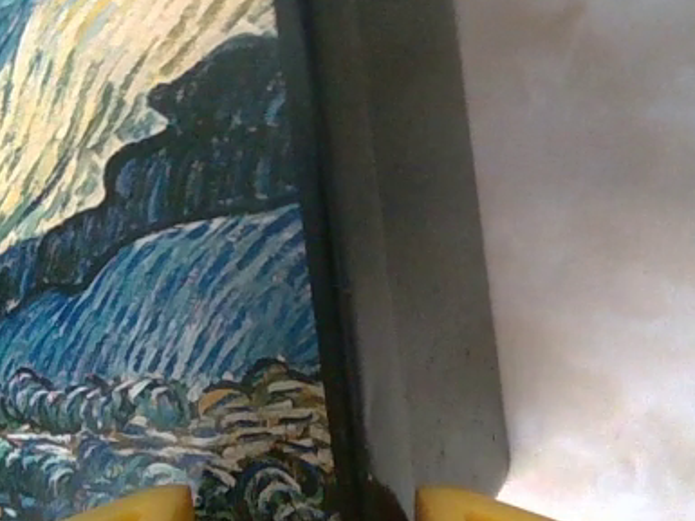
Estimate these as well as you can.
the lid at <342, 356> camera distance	8.3cm
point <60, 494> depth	10.1cm
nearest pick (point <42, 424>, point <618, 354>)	point <42, 424>
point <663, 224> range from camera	14.6cm
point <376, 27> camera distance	9.5cm
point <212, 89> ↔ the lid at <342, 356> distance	3.5cm
